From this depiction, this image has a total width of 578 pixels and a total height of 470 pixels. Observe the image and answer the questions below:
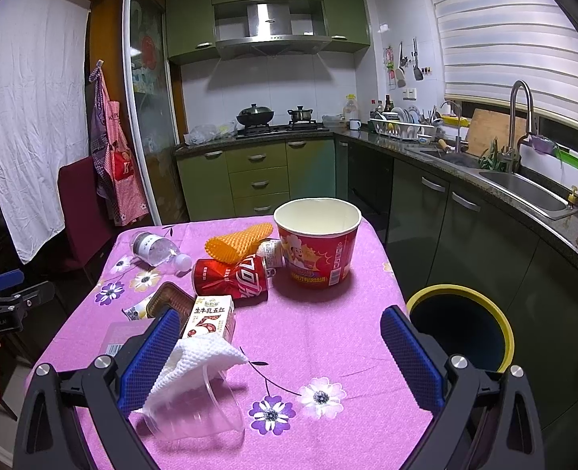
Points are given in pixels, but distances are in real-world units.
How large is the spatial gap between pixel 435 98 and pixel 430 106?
0.08m

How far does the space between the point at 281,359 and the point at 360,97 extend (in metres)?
2.47

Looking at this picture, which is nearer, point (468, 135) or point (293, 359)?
point (293, 359)

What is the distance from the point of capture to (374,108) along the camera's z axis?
188.8cm

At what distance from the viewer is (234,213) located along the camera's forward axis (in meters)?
2.02

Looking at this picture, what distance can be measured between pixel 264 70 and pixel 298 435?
2.49 metres

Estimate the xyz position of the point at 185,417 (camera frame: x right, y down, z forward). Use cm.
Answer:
(-9.5, 17.0, 16.7)

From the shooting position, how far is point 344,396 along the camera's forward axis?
0.714ft

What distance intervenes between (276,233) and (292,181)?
1.50m

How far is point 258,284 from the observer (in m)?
0.34

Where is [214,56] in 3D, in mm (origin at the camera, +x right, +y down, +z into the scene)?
(-651, -1629, 1723)

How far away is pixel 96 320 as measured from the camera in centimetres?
31.4

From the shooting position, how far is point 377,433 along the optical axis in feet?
0.57

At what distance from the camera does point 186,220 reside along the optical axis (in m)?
1.93

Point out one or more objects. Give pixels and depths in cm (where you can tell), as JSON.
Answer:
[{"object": "sink", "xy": [527, 182]}, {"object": "white tissue", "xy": [190, 363], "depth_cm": 18.7}]

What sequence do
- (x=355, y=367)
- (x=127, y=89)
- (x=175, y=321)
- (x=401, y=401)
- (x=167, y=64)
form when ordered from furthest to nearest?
1. (x=167, y=64)
2. (x=127, y=89)
3. (x=355, y=367)
4. (x=401, y=401)
5. (x=175, y=321)

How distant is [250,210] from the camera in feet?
6.64

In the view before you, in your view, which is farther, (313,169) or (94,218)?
(313,169)
